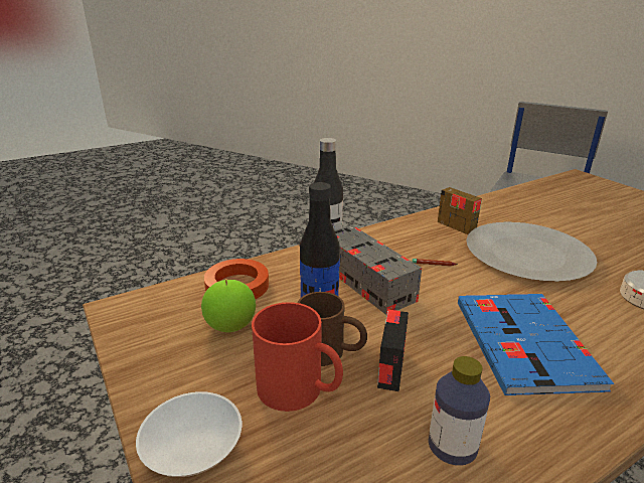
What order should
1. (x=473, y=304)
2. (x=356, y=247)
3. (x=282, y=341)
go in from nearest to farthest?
1. (x=282, y=341)
2. (x=473, y=304)
3. (x=356, y=247)

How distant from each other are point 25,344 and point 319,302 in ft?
6.340

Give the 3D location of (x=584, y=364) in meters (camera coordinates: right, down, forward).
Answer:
(0.364, 0.171, 0.673)

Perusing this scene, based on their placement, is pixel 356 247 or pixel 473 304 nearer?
pixel 473 304

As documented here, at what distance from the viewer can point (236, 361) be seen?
0.697 metres

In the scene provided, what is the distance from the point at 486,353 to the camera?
702 mm

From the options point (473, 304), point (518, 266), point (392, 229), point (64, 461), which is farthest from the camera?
point (64, 461)

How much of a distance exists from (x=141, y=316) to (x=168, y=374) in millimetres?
157

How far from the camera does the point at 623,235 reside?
3.456 feet

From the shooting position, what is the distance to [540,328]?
0.743m

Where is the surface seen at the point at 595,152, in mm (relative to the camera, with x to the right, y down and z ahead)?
(1399, -456, 2479)

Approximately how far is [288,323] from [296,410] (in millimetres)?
111

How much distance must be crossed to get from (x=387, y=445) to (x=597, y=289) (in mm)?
533

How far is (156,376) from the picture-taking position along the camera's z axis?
2.196 ft

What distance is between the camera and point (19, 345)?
6.902 feet

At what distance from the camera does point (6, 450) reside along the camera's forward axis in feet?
5.353

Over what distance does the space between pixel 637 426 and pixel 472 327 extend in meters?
0.241

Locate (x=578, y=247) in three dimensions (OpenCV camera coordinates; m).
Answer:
(0.520, 0.011, 0.982)

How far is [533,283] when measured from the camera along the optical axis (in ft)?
2.901

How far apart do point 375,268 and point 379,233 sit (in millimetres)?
271

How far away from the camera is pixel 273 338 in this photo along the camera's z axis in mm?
658

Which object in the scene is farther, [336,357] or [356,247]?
[356,247]
